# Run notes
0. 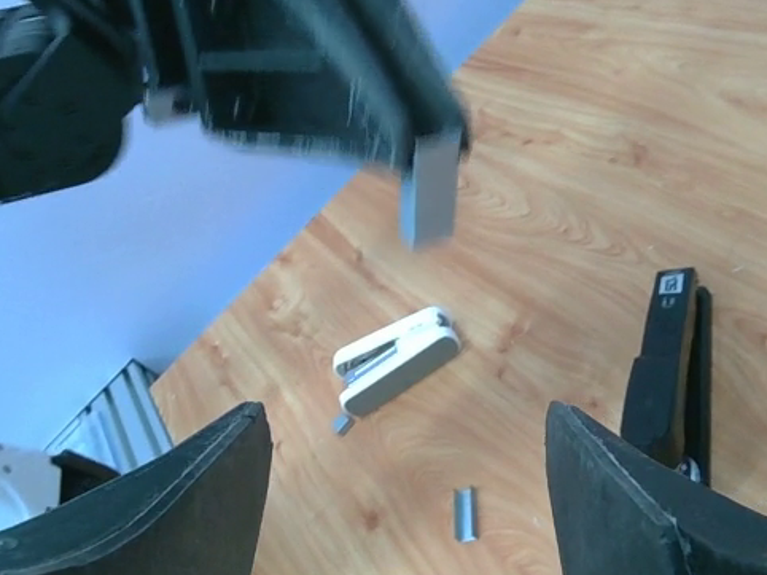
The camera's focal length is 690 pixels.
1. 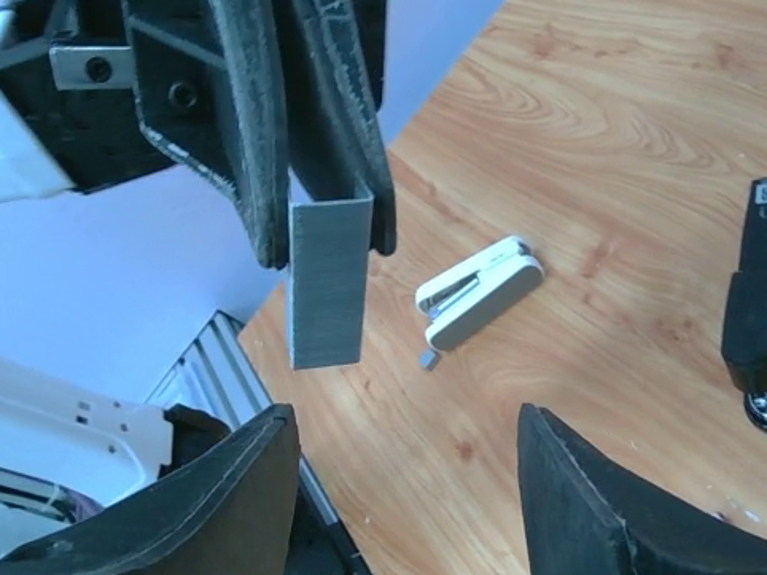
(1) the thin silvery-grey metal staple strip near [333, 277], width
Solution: Approximately 12 millimetres
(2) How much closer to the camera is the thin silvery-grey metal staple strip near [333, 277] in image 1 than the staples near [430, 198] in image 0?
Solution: 57 millimetres
